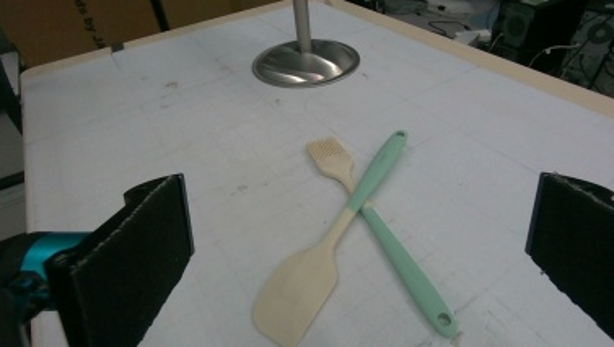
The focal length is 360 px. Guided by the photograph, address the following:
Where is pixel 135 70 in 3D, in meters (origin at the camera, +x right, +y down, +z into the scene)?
(-0.245, -0.147, 0.515)

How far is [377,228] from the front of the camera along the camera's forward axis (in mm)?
258

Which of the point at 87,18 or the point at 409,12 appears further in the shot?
the point at 409,12

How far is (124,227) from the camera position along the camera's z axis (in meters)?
0.061

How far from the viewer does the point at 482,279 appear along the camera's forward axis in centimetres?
22.6

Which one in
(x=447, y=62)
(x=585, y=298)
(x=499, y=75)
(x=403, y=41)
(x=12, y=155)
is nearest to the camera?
(x=585, y=298)

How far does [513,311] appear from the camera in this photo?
0.209m

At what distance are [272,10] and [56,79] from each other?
1.301ft

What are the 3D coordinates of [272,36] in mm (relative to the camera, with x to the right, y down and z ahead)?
(-55, -221, 572)

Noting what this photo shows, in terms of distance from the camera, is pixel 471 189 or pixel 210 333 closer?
pixel 210 333

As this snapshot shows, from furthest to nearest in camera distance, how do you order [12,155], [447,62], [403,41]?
[12,155] → [403,41] → [447,62]

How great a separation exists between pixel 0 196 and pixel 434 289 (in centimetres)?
157.0

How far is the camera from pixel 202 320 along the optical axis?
225 millimetres

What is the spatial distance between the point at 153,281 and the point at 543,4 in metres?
1.774

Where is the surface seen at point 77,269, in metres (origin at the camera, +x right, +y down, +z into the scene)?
(-0.032, 0.013, 0.050)

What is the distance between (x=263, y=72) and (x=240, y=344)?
0.348 metres

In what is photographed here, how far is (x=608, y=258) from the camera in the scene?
0.213 feet

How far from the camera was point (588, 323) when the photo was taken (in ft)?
0.652

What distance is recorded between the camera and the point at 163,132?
1.275ft

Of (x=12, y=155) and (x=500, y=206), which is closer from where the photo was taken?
(x=500, y=206)

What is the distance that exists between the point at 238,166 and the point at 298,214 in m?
0.085

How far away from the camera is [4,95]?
44.1 centimetres

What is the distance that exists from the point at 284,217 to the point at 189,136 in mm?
161
